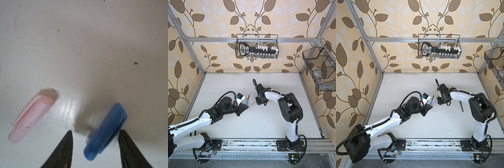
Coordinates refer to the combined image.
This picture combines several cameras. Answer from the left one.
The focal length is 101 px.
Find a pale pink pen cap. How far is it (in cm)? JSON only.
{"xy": [31, 119], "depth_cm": 9.4}
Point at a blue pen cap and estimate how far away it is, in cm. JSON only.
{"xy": [104, 131], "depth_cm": 9.2}
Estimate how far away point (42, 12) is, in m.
0.083
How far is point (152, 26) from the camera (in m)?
0.080
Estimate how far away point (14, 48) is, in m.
0.091
